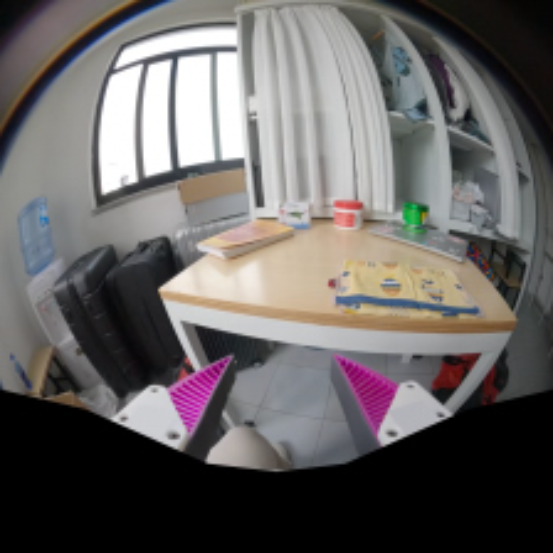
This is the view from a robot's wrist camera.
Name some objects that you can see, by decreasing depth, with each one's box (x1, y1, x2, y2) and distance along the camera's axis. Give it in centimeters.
1. black suitcase: [195, 326, 269, 370], 105.8 cm
2. cardboard box: [178, 168, 247, 205], 91.5 cm
3. red bag: [178, 358, 193, 380], 85.9 cm
4. black suitcase: [106, 237, 185, 378], 74.8 cm
5. small white box: [279, 202, 311, 230], 68.0 cm
6. red and white jar: [333, 200, 363, 230], 62.7 cm
7. book: [198, 220, 294, 259], 58.9 cm
8. green can: [402, 202, 430, 230], 54.3 cm
9. silver laptop: [368, 222, 467, 262], 43.1 cm
10. yellow folded cloth: [336, 259, 479, 318], 31.5 cm

